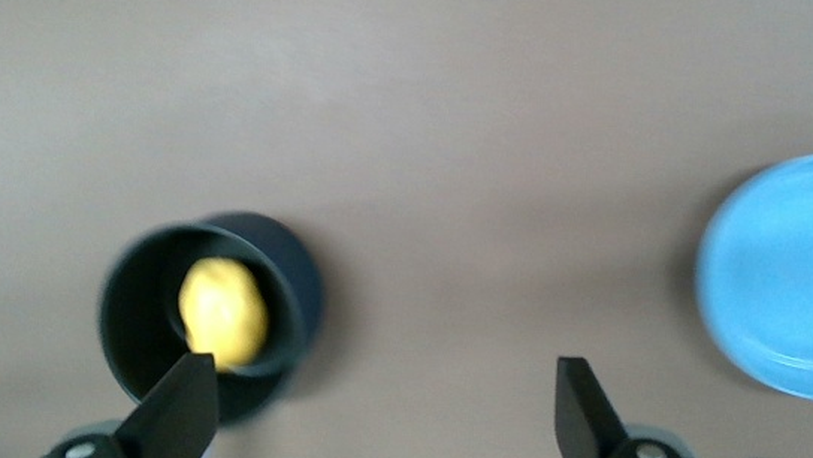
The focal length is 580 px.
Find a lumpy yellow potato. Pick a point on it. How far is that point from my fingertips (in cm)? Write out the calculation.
Where the fingertips would meet: pixel (391, 370), depth ≈ 16.4 cm
Lumpy yellow potato: pixel (221, 303), depth ≈ 46.6 cm
Ahead = object depth - fingertip depth = 46.6 - 16.4 = 30.2 cm
Right of the fingertips ≈ -15.7 cm
Down from the fingertips ≈ 5.6 cm
Distance = sqrt(ahead^2 + right^2 + down^2) = sqrt(30.2^2 + (-15.7)^2 + 5.6^2) = 34.5 cm
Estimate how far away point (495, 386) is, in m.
0.517
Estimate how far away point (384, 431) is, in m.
0.533
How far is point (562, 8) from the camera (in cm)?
48.2
